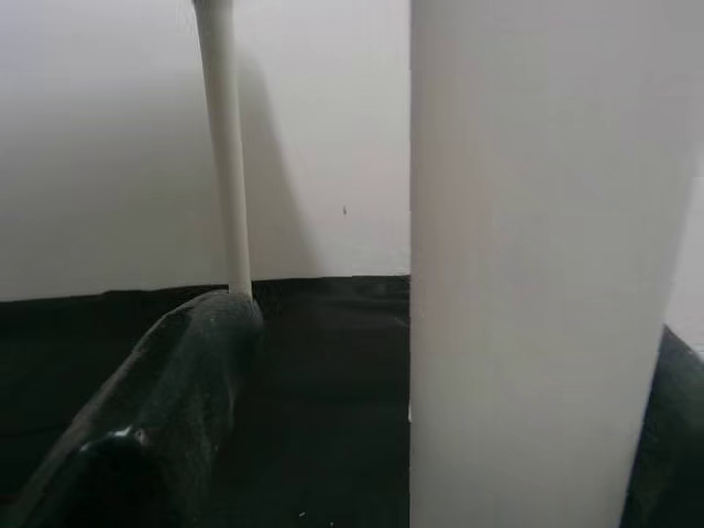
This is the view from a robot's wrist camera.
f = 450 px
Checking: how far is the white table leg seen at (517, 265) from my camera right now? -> 5.7 cm
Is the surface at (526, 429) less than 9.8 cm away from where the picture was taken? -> yes
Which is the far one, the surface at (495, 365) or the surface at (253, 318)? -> the surface at (253, 318)
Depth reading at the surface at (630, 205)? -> 5.4 cm
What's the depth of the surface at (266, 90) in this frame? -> 48.2 cm
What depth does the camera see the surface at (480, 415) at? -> 6.3 cm
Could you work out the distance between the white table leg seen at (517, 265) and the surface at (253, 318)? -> 5.6 cm
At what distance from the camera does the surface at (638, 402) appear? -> 6.1 cm
